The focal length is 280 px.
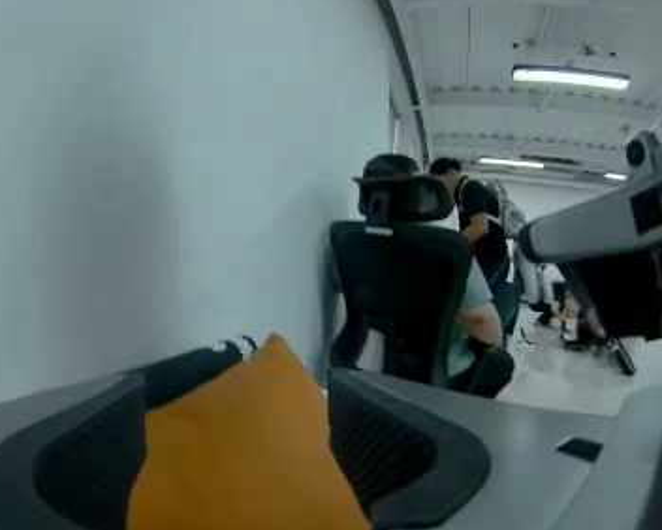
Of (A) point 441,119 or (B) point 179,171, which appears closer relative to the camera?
(B) point 179,171

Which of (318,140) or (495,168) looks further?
(495,168)

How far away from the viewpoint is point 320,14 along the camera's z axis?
0.907 metres

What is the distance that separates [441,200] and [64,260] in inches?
36.88

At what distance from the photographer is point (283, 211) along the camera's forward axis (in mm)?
815

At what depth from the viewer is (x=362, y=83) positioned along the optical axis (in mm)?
1442

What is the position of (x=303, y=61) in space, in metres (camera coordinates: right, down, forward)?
(-0.054, -0.677, 0.821)

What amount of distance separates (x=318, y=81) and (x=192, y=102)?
657 mm

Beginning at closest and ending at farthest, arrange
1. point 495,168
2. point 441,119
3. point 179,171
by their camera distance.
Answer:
point 179,171 < point 441,119 < point 495,168

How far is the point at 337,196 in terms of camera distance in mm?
1231

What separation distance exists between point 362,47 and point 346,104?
0.547m

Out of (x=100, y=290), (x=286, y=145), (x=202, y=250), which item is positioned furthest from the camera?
(x=286, y=145)

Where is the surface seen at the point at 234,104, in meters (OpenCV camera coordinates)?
(-0.200, -0.363, 0.551)

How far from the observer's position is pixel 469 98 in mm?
3268

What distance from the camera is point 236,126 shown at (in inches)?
22.45

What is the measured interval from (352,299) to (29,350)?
99.8cm

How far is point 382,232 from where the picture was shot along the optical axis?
35.48 inches

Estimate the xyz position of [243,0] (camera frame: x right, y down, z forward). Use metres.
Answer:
(-0.170, -0.656, 0.513)

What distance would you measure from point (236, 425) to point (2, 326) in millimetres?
336

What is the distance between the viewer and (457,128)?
4506 mm

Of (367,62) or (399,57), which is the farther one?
(399,57)

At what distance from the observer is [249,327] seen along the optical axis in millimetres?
736

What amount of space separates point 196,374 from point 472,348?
97.9 centimetres
